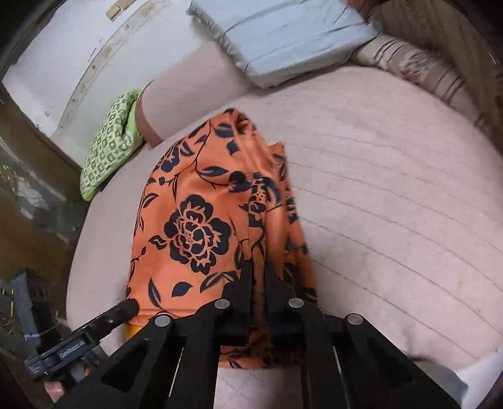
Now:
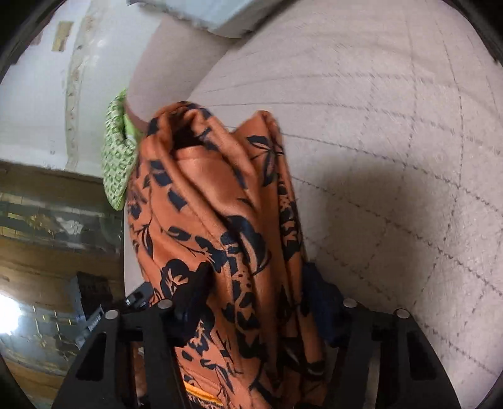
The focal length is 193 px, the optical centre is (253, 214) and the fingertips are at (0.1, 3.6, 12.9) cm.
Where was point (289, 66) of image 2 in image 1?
[297, 123]
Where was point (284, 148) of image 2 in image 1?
[288, 169]
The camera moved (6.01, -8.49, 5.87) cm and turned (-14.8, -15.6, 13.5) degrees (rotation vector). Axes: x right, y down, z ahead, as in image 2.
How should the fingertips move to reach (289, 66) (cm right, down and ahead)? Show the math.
In image 1: (297, 123)
Lens distortion: too large to triangulate
Estimated depth ≈ 16.7 cm
Right of the camera ≈ 4.0 cm
Down from the camera ≈ -16.6 cm
Offset = (right, down, depth) − fingertips = (4.0, -16.6, 16.7) − (0.1, 3.6, 12.9) = (3.9, -20.2, 3.8) cm
Between the fingers? no
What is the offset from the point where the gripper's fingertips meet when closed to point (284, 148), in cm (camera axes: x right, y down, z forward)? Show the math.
In image 1: (288, 169)
Lens distortion: small
Corrected for the turn = (288, 169) rotated by (14.8, 15.6, -13.5) degrees = (333, 89)
Parallax in y = 89 − 148 = -59 px
Pixels from centre = 89 − 214 = -125 px
Depth = (focal length × move down − pixels from centre × move ahead) ÷ parallax = (193 × (-8.49) − (-125) × 5.87) ÷ (-59) = (-1638.57 − (-733.75)) ÷ (-59) = -904.82 ÷ (-59) = 15.3 cm
Right of the camera ≈ 2.5 cm
Down from the camera ≈ -5.5 cm
Offset = (right, down, depth) − fingertips = (2.5, -5.5, 15.3) − (0.1, 3.6, 12.9) = (2.4, -9.1, 2.4) cm
Between the fingers? no
